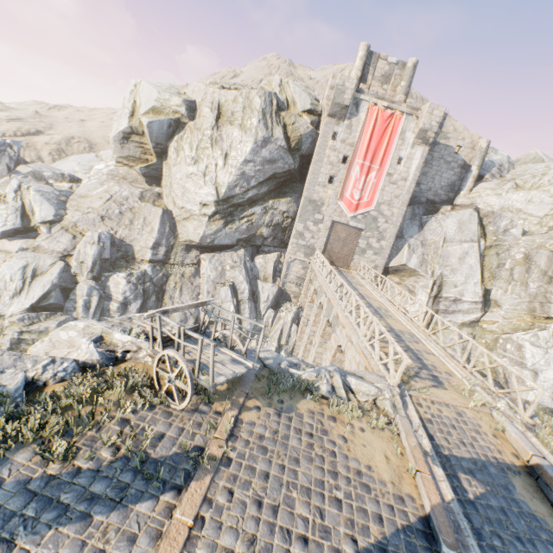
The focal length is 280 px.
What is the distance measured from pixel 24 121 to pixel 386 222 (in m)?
57.0

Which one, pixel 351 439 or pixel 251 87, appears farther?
pixel 251 87

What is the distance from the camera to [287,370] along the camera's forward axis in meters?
7.89

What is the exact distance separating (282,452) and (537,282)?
2567 cm

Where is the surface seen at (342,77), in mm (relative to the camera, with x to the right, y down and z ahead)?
(5121, -15430, 21422)

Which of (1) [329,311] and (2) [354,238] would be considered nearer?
(1) [329,311]

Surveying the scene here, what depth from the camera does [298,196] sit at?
25984 mm

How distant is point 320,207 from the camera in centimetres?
2453

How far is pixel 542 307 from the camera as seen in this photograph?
20.3m

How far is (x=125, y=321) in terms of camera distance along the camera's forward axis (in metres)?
7.68

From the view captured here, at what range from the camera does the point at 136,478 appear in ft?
13.9

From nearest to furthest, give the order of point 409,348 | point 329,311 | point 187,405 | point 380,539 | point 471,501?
point 380,539 < point 187,405 < point 471,501 < point 409,348 < point 329,311

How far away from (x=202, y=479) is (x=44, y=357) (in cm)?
404

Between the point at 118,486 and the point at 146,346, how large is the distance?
303 cm

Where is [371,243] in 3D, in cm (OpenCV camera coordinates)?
(869, -305, 2539)

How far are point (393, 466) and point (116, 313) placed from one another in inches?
836

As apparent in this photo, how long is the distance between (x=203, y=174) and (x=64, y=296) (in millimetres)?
14376

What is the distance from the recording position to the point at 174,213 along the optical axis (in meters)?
25.6

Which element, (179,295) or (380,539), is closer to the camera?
(380,539)

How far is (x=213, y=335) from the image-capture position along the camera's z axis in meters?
7.02

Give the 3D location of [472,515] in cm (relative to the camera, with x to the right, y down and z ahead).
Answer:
(404, 493, 570)

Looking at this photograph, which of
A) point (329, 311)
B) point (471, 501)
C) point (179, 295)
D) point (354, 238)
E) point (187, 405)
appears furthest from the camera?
point (354, 238)

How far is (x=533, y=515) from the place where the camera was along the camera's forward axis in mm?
6047
